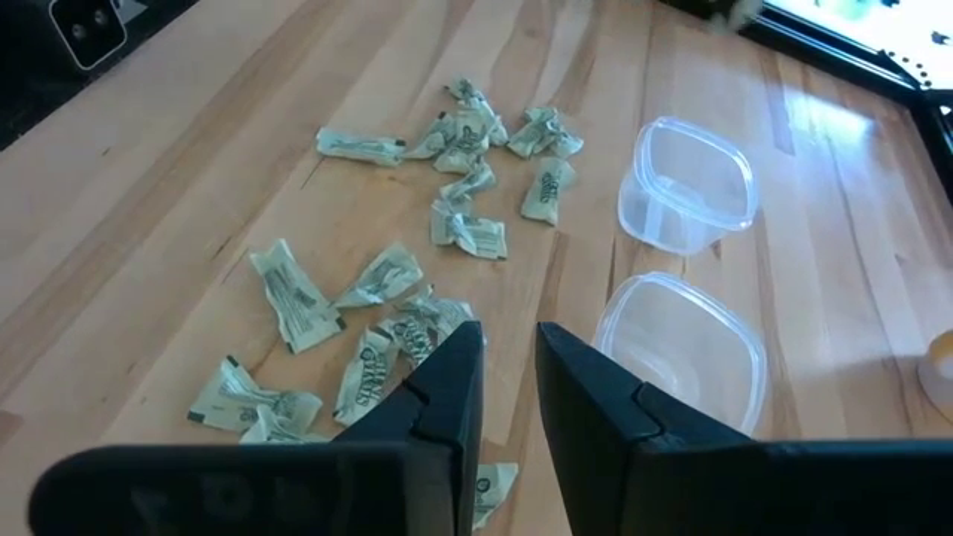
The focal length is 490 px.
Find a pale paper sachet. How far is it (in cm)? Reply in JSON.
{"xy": [308, 319], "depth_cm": 25.7}
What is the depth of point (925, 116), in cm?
57.0
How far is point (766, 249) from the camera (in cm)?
38.7
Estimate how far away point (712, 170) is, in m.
0.363
